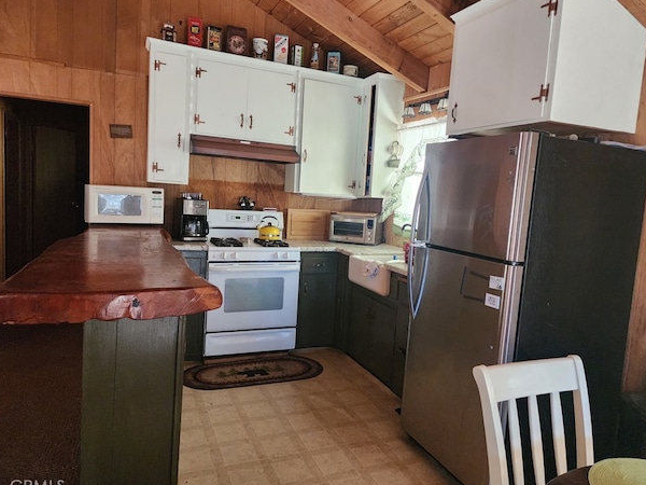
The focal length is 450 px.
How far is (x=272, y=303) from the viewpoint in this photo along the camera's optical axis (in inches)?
138

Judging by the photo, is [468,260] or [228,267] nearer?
[468,260]

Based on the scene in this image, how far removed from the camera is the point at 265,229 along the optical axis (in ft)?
12.1

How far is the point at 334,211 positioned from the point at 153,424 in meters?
3.06

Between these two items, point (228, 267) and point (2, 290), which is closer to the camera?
point (2, 290)

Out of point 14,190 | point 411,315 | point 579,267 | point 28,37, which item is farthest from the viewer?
point 14,190

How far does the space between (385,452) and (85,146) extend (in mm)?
4432

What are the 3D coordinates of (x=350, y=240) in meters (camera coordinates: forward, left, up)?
(3.93, -0.24, 0.02)

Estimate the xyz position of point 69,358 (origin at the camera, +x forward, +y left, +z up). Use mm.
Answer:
(3442, 1930, -880)

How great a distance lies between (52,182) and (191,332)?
282 centimetres

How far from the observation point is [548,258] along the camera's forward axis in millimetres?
1839

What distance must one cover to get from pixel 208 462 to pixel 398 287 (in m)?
1.50

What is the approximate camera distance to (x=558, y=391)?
4.18 feet

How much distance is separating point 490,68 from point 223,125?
6.86 ft

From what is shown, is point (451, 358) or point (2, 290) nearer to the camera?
point (2, 290)

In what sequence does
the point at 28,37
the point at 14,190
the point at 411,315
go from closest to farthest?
1. the point at 411,315
2. the point at 28,37
3. the point at 14,190

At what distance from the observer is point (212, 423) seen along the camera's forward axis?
8.42 feet

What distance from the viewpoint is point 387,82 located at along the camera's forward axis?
3713 mm

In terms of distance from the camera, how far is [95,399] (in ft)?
4.35

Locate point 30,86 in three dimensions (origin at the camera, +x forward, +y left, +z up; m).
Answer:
(3.33, 2.17, 1.15)

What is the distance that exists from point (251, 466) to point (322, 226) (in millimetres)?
2433

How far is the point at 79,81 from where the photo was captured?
3.43 m

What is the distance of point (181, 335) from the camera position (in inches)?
56.5
